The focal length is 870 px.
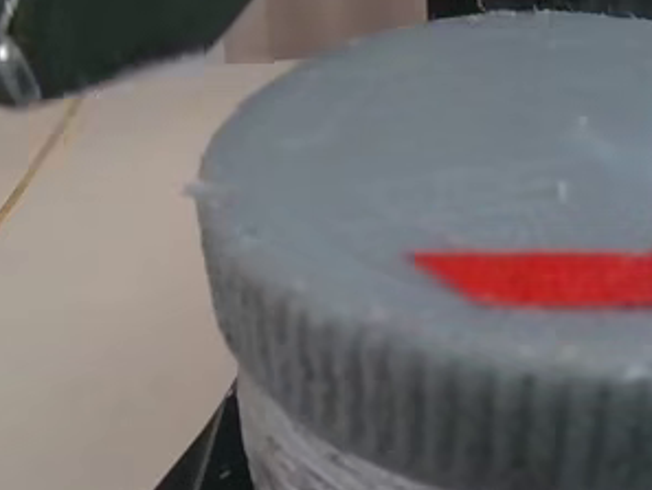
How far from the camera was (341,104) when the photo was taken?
62 mm

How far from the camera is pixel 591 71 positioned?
6.2cm

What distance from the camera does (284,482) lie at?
0.186 feet

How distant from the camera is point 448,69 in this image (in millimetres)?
64

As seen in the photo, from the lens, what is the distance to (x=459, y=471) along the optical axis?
4.8cm

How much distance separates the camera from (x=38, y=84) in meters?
0.06

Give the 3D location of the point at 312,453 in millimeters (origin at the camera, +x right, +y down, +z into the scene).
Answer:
(-1, 13, 54)

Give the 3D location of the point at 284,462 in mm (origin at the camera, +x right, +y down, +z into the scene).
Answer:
(-3, 14, 56)

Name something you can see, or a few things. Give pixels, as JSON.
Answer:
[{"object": "lid", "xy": [580, 310]}]

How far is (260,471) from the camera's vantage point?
6.0 centimetres

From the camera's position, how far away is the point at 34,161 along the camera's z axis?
1.783 ft
